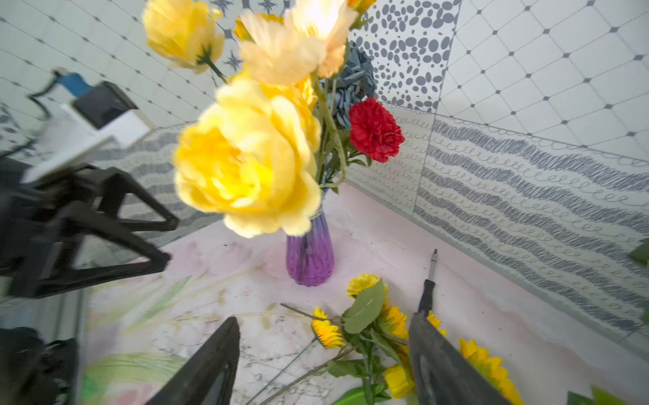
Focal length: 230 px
**Question:** does the gripper's pointing line pass within 1 inch of the red carnation
**Answer:** nope

**Question:** Please say if the sunflower stem at (312, 372) is on the left or right of the tool.
**Answer:** I'm going with left.

**Question:** What forward advance puts the fingertips level with the vase?
**Answer:** 10.9 inches.

**Question:** Where does the vase sit laterally compared with the fingertips?
**Answer:** 1.0 inches left, more or less.

**Question:** From the tips of the fingers, how far forward along the approach axis is the sunflower stem at (312, 372)?
**Answer:** 5.6 inches forward.

**Question:** For alignment with the sunflower stem at (312, 372), how much vertical motion in the tool frame does the gripper need?
**Answer:** Nudge it 11.8 inches down.

